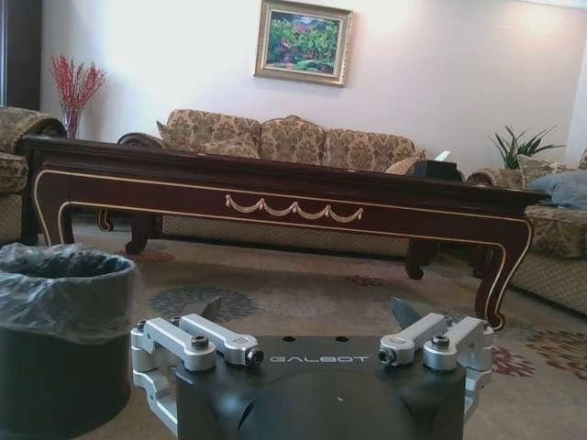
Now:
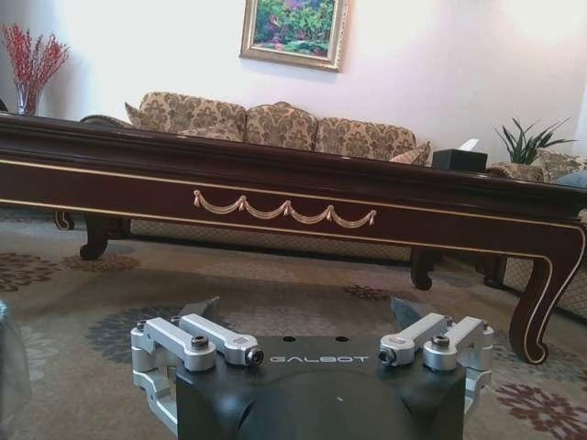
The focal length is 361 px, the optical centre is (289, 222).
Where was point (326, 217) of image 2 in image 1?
[325, 214]
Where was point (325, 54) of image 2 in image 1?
[331, 71]
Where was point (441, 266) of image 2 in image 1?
[436, 261]
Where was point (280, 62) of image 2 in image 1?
[290, 80]
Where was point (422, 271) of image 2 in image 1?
[415, 264]
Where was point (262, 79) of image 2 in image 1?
[275, 95]
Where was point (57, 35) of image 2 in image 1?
[95, 62]
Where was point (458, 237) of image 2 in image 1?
[428, 229]
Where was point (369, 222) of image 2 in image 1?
[357, 217]
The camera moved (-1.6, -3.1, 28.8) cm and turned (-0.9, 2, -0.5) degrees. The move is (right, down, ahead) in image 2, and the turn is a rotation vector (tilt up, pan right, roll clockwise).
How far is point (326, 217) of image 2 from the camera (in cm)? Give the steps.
In image 1: (325, 214)
Lens distortion: small
Corrected for the turn = (325, 214) rotated by (0.9, -2, 0.5) degrees = (312, 209)
Shift in x = 312 - 326 = -14 px
Pixels from centre = 312 - 289 = 23 px
Depth = (focal length * move right - pixels from centre * move ahead) / shift = (361 * (-1.6) - 23 * 28.8) / (-14) = (-577.6 - 662.4) / (-14) = -1240 / (-14) = 88.6 cm
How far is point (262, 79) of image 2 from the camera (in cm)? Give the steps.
In image 1: (275, 95)
Lens distortion: small
Corrected for the turn = (275, 95) rotated by (0.9, -2, 0.5) degrees = (263, 88)
Shift in y = 88 - 79 = 9 px, too small to triangulate
Depth by eye: about 281.3 cm
